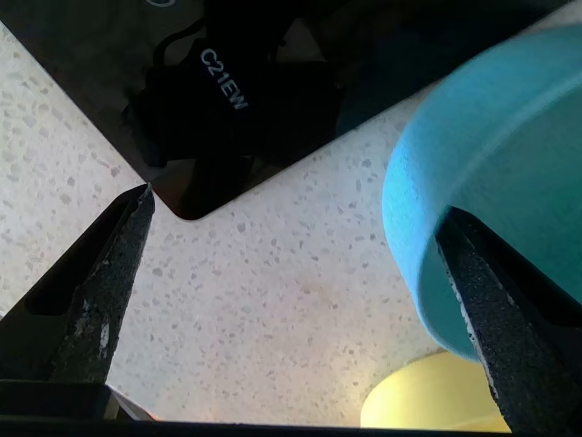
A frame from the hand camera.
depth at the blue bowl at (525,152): 0.160 metres
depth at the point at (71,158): 0.138 metres
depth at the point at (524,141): 0.157 metres
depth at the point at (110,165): 0.142 metres
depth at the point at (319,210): 0.169 metres
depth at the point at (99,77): 0.120 metres
